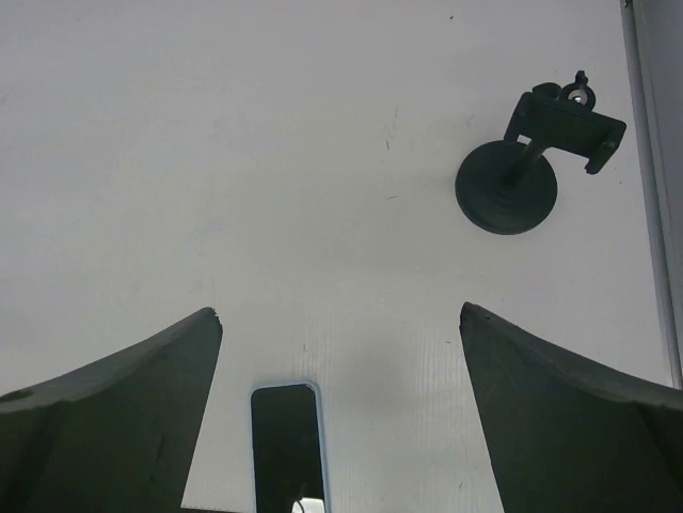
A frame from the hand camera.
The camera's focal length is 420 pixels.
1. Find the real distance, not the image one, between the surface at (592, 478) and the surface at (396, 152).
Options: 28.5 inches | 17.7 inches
17.7 inches
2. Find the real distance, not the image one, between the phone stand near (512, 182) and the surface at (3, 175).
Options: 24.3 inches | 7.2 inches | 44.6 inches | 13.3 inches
24.3 inches
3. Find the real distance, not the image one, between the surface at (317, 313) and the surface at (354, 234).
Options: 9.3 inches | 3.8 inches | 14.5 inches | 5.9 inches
3.8 inches
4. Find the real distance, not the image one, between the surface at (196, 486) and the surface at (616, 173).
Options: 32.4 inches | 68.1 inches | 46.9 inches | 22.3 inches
22.3 inches
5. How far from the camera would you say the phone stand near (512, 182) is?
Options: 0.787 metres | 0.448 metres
0.448 metres
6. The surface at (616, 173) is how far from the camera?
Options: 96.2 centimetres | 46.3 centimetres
46.3 centimetres
